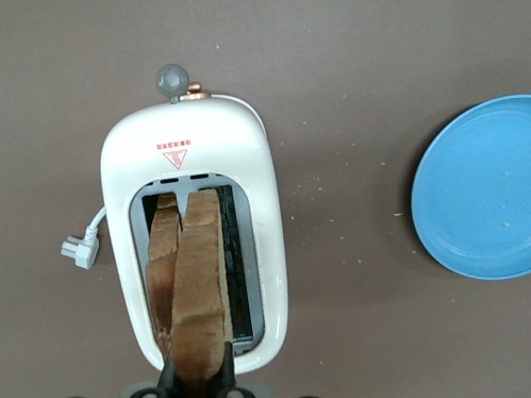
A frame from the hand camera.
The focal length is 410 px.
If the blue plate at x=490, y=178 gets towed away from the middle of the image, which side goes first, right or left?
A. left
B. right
B
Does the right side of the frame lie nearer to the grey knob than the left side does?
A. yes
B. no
B
